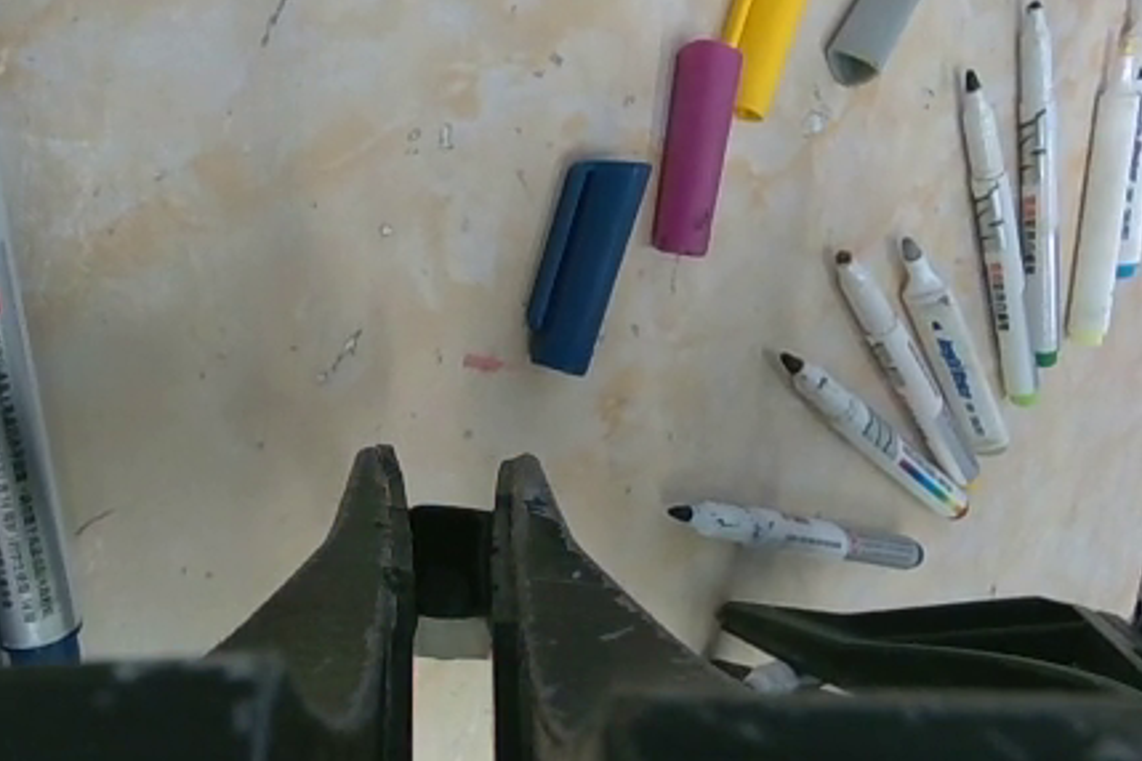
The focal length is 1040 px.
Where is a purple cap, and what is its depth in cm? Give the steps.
Position in the image: (706, 67)
Edges: (673, 251), (713, 42)
Apparent span = sqrt((713 - 673)**2 + (251 - 42)**2) = 213 px
True span ~ 4.1 cm
Distance = focal length * true span / apparent span = 1040 * 4.1 / 213 = 20.0 cm
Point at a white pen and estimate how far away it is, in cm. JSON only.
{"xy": [991, 192], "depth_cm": 30.5}
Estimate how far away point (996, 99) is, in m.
0.31
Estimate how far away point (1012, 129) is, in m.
0.32
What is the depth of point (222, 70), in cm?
14.4
